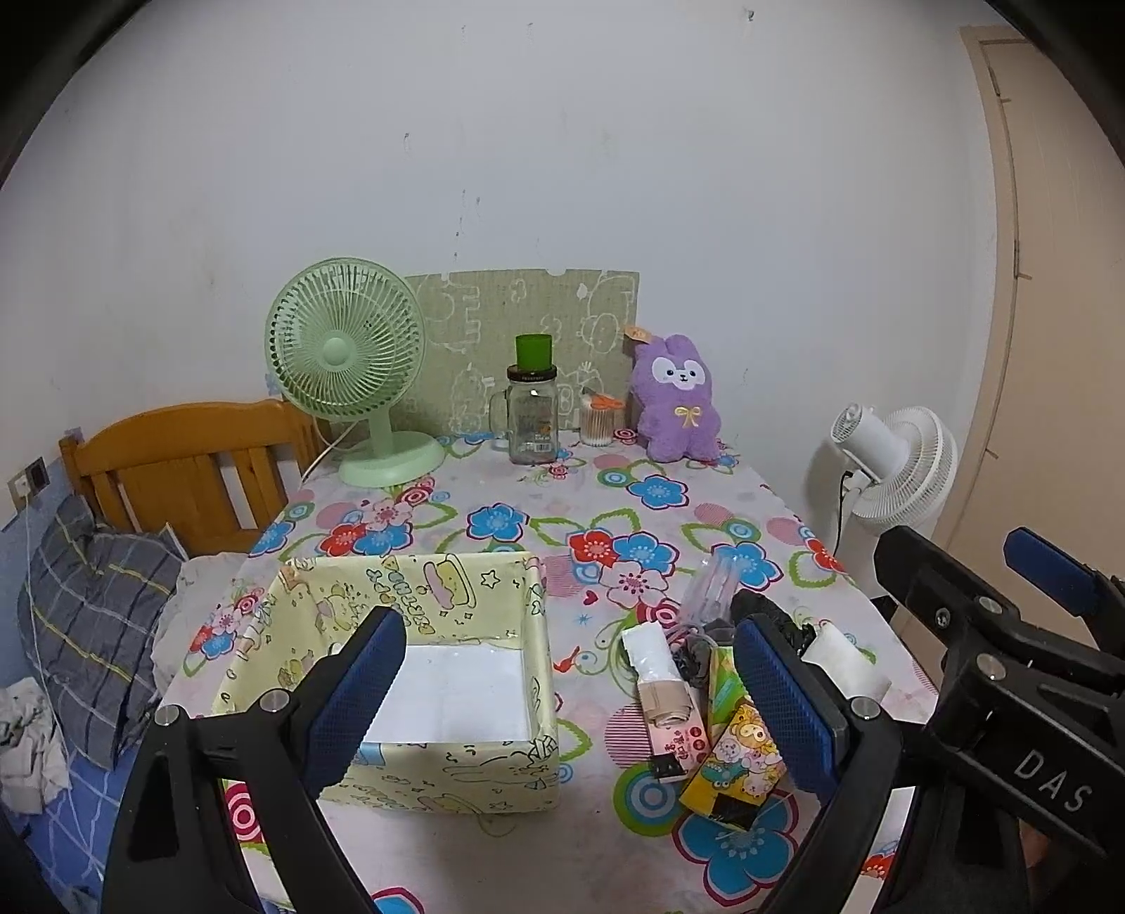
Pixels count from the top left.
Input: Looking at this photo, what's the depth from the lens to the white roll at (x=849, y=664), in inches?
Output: around 9.2in
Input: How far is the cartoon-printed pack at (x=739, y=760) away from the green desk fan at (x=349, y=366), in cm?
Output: around 54.1cm
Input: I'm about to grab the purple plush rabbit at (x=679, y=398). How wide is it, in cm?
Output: around 13.8cm
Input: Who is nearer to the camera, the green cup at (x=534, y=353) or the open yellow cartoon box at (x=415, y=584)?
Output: the open yellow cartoon box
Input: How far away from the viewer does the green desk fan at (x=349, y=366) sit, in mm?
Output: around 458mm
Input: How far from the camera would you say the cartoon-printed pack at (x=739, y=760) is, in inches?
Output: around 8.3in
